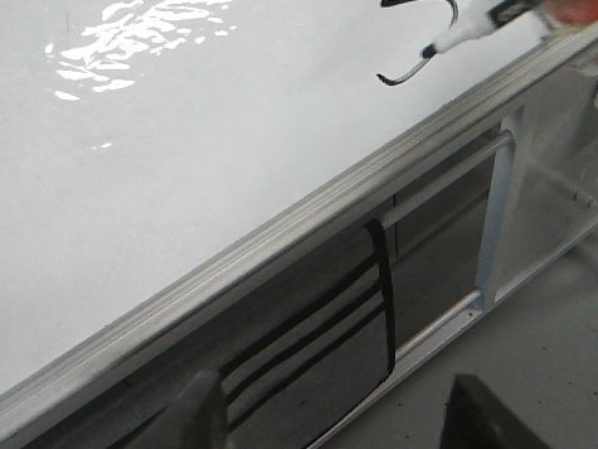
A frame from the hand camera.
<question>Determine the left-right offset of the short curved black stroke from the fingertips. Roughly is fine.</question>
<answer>0.03 m to the right</answer>
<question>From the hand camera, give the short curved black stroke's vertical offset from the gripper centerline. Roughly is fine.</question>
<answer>0.07 m up</answer>
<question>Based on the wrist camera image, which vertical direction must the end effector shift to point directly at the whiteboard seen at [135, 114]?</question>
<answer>Up</answer>
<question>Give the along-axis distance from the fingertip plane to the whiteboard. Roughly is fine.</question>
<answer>0.20 m</answer>
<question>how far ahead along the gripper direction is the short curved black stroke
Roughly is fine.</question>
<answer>0.26 m</answer>
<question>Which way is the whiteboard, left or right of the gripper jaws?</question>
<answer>Left</answer>
